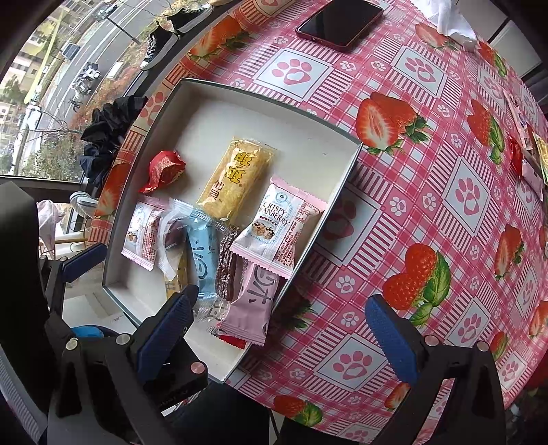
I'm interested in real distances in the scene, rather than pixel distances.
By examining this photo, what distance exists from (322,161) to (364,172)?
0.04 m

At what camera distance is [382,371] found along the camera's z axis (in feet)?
0.64

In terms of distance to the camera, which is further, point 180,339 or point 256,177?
point 256,177

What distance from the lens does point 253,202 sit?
200 millimetres

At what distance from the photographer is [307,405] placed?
8.27 inches

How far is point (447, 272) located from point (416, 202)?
9.1cm

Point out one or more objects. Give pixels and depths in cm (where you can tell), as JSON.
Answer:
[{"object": "pink packet", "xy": [253, 304], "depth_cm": 16.6}, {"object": "dark red phone", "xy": [338, 24]}, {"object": "light blue bar", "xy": [202, 253], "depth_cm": 19.4}, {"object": "yellow rice cracker", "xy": [236, 181], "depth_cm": 18.3}, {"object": "red packet", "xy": [164, 169], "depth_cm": 18.2}, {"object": "white tray", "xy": [219, 102], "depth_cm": 19.8}]

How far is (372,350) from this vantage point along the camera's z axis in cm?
19.5

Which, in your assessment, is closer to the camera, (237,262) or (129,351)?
(129,351)

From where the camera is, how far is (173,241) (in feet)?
0.62

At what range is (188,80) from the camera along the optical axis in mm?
169

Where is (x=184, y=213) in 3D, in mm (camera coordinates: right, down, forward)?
(-88, -20, 188)

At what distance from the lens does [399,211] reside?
0.18 meters

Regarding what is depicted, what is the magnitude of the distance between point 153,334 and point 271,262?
0.386 feet

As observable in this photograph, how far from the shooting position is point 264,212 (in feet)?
0.58

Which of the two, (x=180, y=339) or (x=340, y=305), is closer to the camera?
(x=180, y=339)

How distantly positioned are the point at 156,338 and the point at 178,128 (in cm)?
22.6

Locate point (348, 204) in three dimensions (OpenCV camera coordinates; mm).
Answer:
(69, -28, 191)
